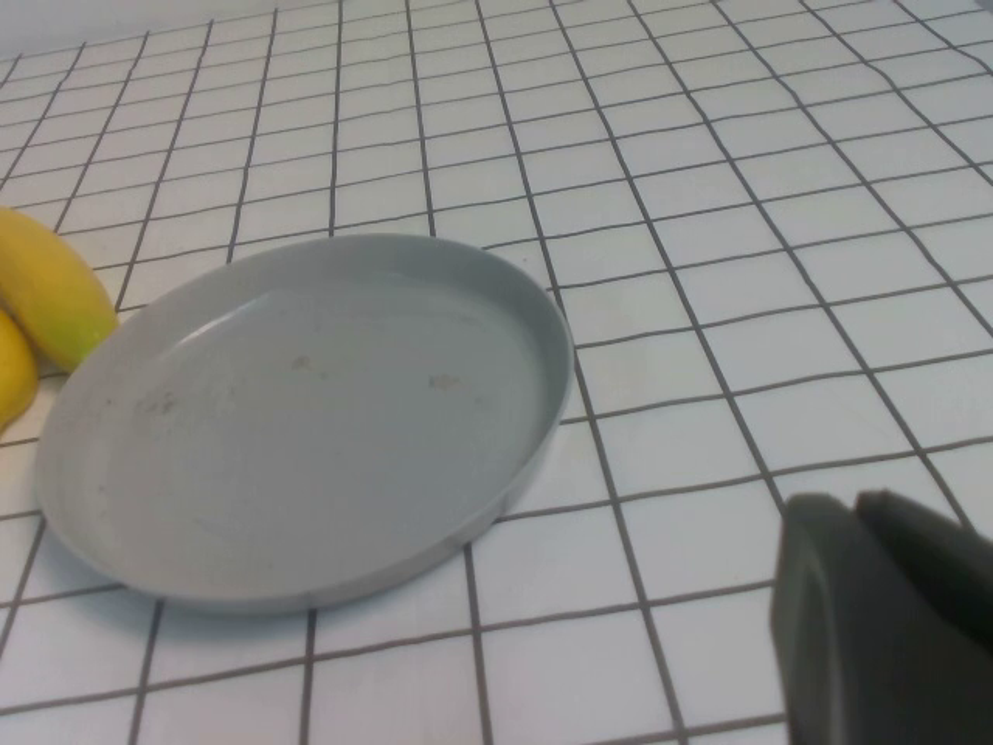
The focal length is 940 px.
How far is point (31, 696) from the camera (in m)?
0.28
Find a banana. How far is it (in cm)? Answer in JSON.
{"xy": [53, 294], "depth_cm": 38.6}
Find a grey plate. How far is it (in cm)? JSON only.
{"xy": [326, 412], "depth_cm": 34.9}
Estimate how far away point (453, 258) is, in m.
0.39
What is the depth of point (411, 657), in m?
0.27
